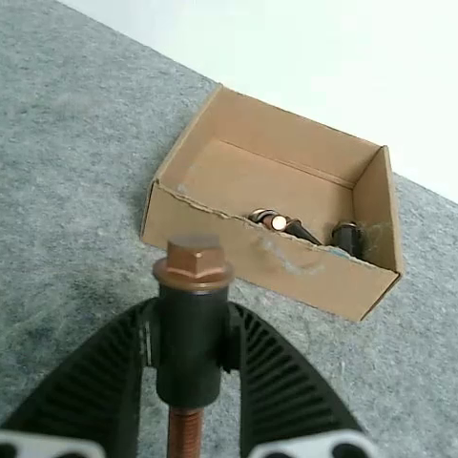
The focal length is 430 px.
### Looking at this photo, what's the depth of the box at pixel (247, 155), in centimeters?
About 38.0 centimeters.

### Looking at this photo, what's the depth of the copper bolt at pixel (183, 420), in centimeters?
About 12.0 centimeters.

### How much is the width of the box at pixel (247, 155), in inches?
About 5.9 inches.

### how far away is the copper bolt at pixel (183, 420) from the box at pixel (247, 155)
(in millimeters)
About 289 millimeters.

